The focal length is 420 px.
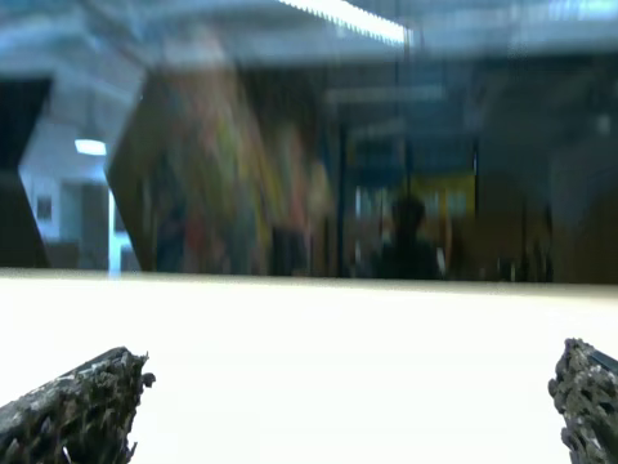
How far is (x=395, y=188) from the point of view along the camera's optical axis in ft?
6.658

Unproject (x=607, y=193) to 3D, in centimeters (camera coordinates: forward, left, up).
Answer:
(172.9, -130.7, 16.6)

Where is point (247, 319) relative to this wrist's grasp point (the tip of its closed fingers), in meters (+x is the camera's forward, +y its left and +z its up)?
(0.704, 0.120, -0.129)

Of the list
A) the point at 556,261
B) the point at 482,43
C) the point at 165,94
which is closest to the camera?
the point at 556,261

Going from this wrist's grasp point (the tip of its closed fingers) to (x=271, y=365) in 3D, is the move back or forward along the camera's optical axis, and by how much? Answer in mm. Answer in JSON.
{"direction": "forward", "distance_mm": 602}

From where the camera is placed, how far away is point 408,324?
741 mm

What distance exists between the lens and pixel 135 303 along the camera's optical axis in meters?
0.869

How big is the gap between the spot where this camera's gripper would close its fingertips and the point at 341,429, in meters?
0.536

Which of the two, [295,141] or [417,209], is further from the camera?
[295,141]

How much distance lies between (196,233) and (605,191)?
1967mm

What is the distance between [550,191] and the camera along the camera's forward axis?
1.806 metres

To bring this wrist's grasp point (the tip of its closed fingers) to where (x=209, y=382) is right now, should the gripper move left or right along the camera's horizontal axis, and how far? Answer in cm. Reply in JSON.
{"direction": "left", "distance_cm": 16.5}

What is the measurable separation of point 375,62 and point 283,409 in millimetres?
1842

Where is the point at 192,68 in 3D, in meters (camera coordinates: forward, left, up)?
(2.223, 0.604, 0.853)

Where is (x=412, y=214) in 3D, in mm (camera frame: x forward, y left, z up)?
(2005, -508, 85)

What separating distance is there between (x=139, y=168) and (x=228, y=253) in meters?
0.647

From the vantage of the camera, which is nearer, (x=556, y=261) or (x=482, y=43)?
(x=556, y=261)

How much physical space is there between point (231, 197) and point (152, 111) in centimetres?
61.8

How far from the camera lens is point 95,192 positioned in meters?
2.266

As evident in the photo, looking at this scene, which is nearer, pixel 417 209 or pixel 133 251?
pixel 417 209

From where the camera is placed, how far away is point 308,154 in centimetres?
213.9

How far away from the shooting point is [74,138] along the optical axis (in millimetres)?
2251

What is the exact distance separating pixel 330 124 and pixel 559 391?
6.908 ft

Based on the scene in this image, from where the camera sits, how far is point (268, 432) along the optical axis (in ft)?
1.927

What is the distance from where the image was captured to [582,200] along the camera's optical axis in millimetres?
1757

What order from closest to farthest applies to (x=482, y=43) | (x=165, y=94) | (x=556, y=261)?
(x=556, y=261) → (x=482, y=43) → (x=165, y=94)

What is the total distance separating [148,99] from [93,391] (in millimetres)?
2418
